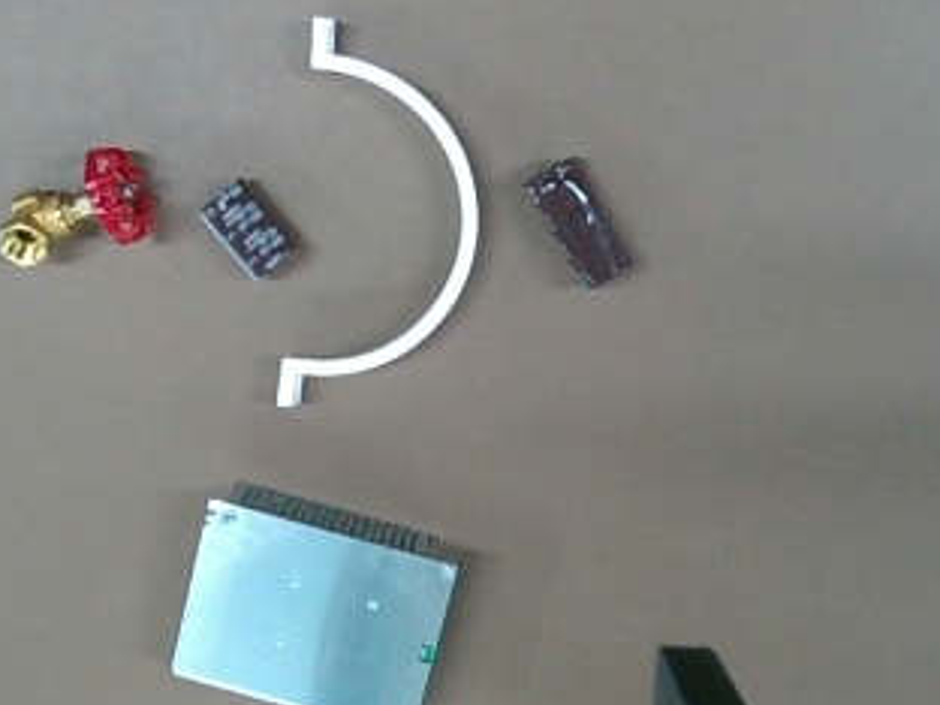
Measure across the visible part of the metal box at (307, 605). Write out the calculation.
Real span ≈ 12.9 cm
Edges: (195, 574), (439, 642)
Apparent span = √((439 - 195)² + (642 - 574)²) = 253 px
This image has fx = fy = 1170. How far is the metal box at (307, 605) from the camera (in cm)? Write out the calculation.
Distance from the camera = focal length · real span / apparent span = 1170 · 12.9 / 253 = 59.7 cm
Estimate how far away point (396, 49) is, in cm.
59.6
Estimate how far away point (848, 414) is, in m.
0.598
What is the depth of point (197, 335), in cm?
62.3
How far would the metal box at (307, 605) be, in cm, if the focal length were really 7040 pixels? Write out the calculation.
Distance from the camera = focal length · real span / apparent span = 7040 · 12.9 / 253 = 359.0 cm
